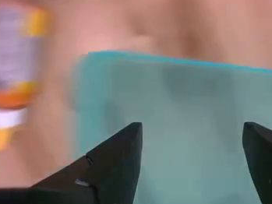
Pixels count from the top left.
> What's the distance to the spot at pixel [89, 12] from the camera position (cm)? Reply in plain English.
The distance from the camera to the spot at pixel [89, 12] is 21.8 centimetres.
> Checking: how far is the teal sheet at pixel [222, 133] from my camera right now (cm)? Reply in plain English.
The teal sheet at pixel [222, 133] is at a depth of 23.3 centimetres.
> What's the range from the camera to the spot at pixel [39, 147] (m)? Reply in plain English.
The spot at pixel [39, 147] is at a depth of 0.247 metres.
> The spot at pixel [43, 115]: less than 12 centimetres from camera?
nope
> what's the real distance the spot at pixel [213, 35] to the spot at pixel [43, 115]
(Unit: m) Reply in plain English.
The distance of the spot at pixel [213, 35] from the spot at pixel [43, 115] is about 0.166 metres.
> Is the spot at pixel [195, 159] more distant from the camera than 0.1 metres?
yep
